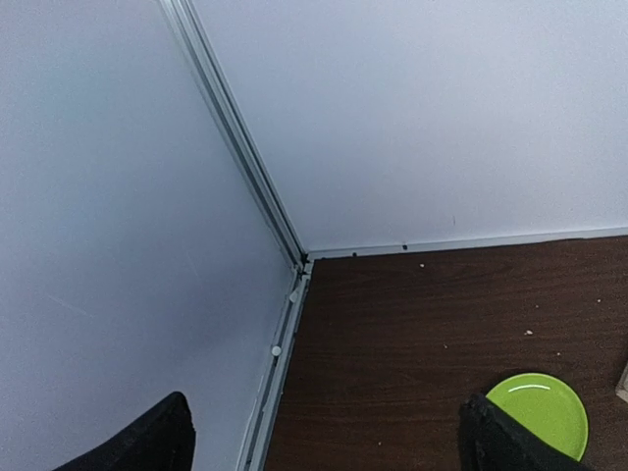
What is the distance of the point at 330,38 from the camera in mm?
374

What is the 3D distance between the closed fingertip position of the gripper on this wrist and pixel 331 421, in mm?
361

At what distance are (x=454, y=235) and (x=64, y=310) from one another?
1.918 ft

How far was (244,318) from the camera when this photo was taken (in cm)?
48.7

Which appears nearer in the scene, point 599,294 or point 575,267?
point 599,294

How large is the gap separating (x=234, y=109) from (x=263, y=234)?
21.9cm

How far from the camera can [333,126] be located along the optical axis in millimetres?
469

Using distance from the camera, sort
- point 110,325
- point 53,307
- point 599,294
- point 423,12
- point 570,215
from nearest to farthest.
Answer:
point 53,307
point 110,325
point 423,12
point 599,294
point 570,215

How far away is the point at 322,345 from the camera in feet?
1.624

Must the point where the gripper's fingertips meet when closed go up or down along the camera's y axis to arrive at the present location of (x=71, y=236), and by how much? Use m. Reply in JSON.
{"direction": "up", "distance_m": 0.060}

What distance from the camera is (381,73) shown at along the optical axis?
0.397 meters

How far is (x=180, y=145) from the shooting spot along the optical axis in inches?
14.74

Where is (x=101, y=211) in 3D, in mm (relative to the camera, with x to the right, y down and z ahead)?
(-206, -31, 261)

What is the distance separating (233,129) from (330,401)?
1.390 feet

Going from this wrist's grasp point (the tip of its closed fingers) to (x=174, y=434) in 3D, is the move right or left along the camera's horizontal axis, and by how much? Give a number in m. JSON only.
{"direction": "left", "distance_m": 0.044}

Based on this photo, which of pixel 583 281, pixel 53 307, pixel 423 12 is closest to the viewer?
pixel 53 307

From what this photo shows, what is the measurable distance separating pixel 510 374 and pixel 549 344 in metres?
0.075

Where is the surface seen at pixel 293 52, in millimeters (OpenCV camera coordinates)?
(-39, -260, 396)

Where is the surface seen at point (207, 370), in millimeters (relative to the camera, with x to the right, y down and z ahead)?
(-148, 161, 387)

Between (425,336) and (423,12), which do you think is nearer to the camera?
(423,12)

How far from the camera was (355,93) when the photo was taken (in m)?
0.426

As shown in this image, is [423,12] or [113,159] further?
[423,12]

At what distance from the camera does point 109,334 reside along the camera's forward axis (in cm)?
25.6

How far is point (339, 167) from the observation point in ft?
1.706

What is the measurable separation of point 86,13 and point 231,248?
0.365m

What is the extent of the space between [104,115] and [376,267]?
47.4 centimetres

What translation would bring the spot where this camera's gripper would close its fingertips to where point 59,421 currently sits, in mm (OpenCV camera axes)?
(-217, 92, 92)
